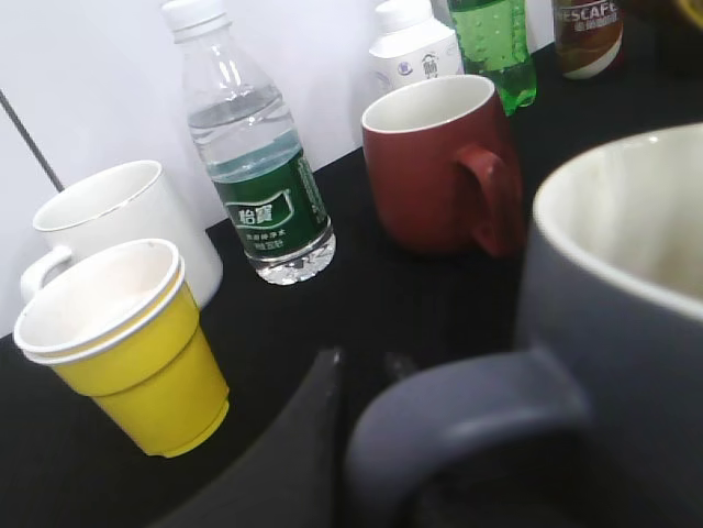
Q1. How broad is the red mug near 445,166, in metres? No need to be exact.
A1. Approx. 0.08 metres

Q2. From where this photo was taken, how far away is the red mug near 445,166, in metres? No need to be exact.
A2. Approx. 0.28 metres

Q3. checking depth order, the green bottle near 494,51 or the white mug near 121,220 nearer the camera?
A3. The white mug

